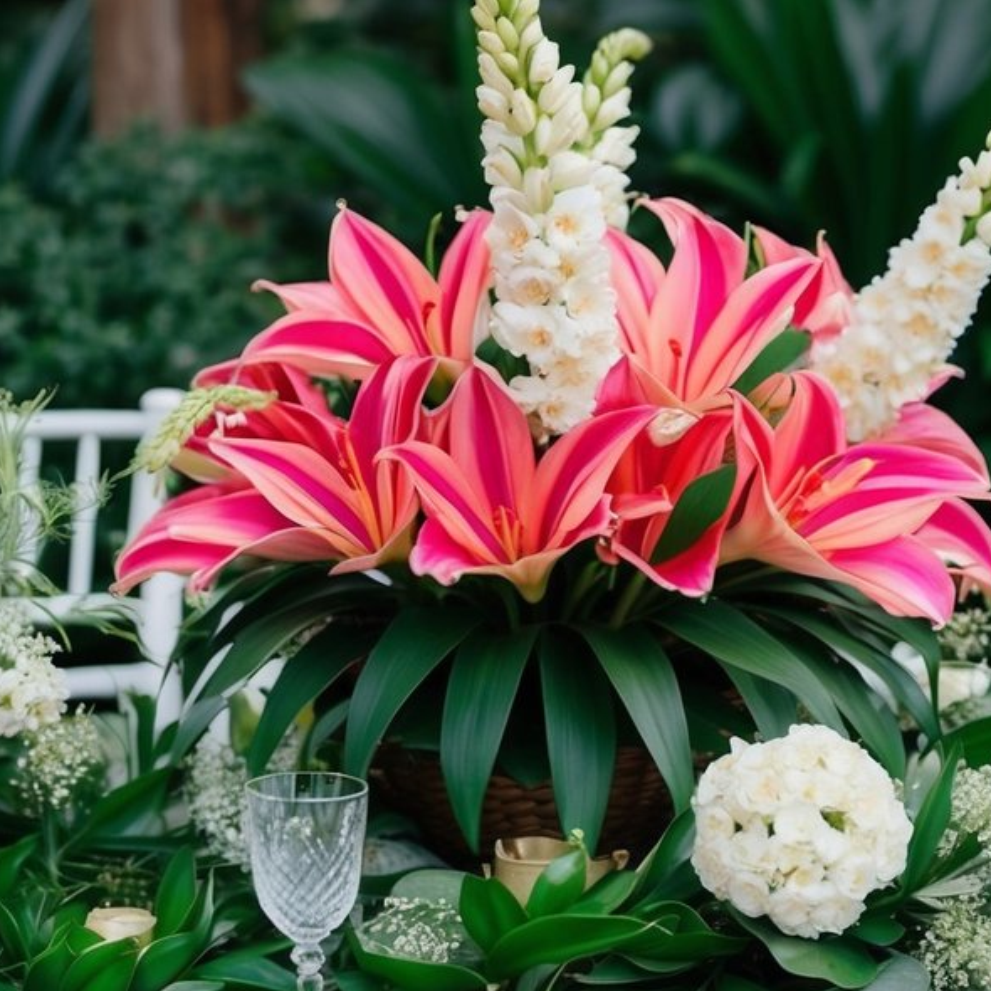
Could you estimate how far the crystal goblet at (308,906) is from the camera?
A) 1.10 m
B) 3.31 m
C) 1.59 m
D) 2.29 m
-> C)
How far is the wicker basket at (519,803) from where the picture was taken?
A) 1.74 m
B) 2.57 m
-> A)
